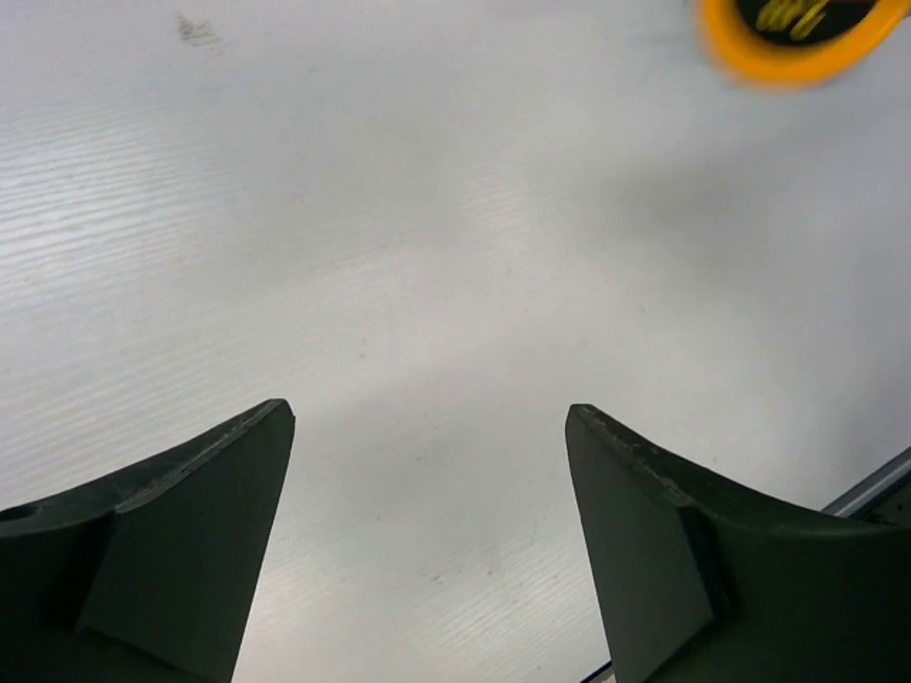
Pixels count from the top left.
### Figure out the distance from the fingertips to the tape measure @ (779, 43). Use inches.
about 15.8 inches

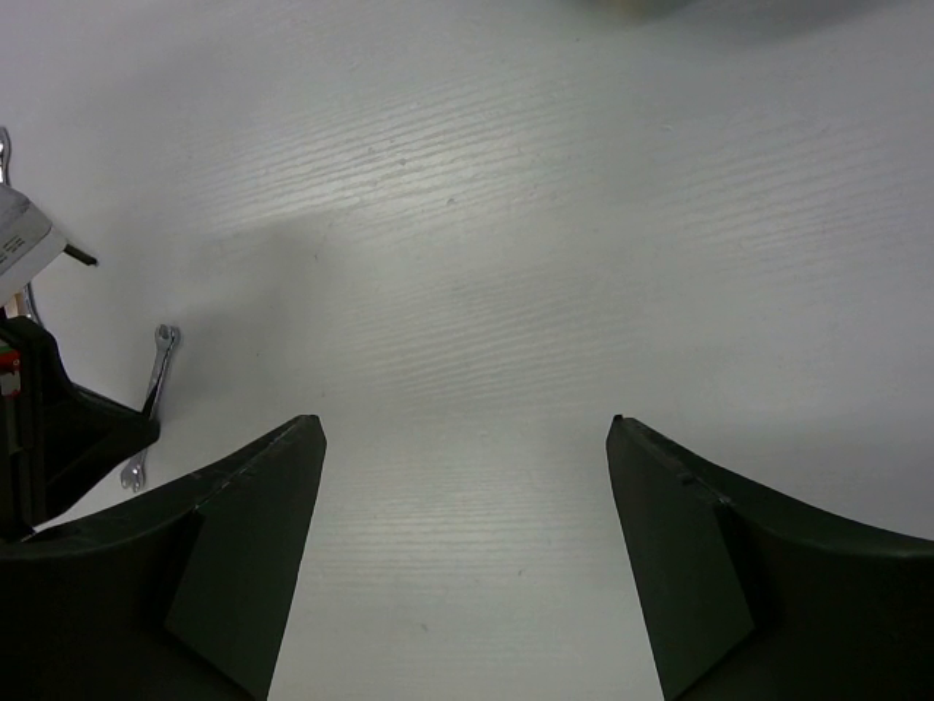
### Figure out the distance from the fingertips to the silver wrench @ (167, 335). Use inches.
about 9.3 inches

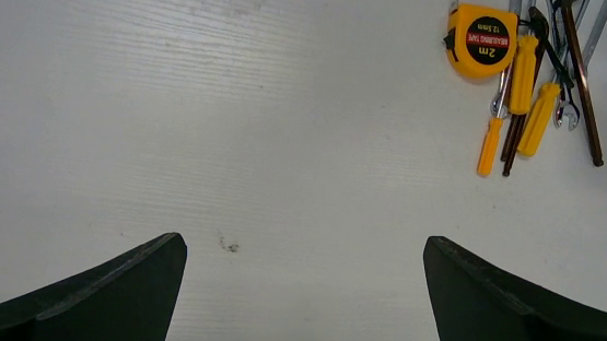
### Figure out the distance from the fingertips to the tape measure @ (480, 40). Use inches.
about 11.0 inches

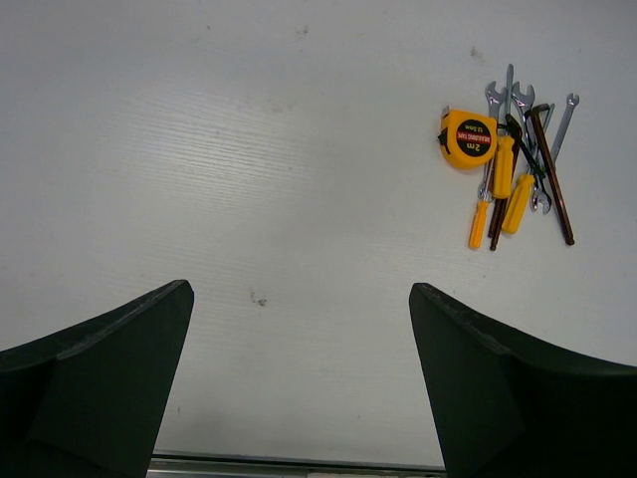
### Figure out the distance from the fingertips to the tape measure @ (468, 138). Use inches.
about 12.5 inches

